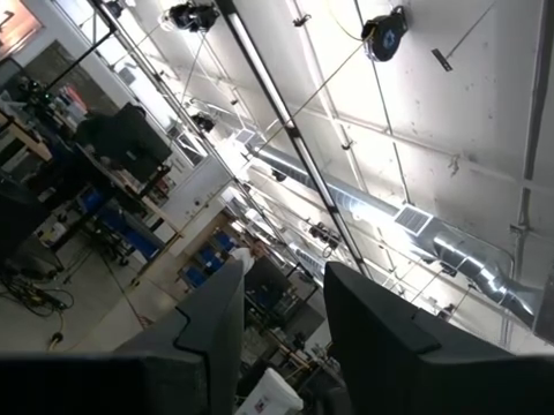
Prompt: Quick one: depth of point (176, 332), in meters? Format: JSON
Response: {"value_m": 0.063}

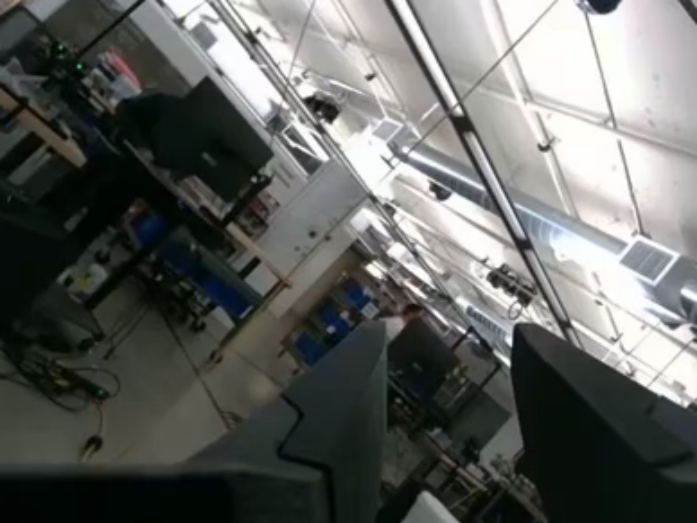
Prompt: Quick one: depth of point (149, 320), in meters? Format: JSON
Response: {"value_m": 4.663}

